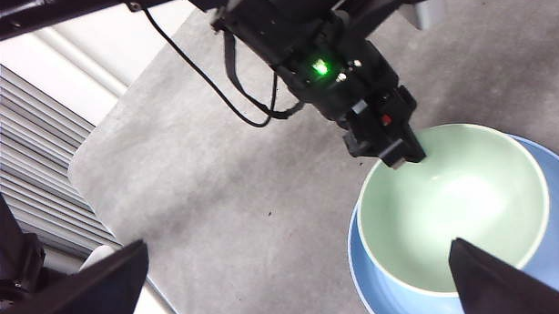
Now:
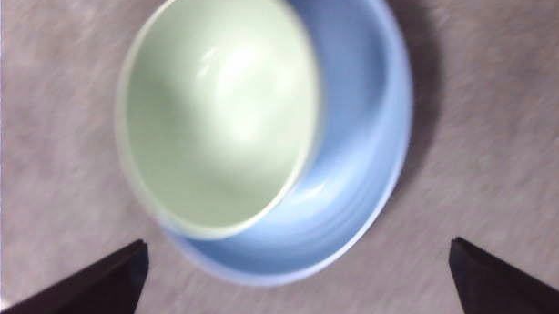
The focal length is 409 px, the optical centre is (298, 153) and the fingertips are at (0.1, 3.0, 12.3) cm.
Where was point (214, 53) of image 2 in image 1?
[450, 169]
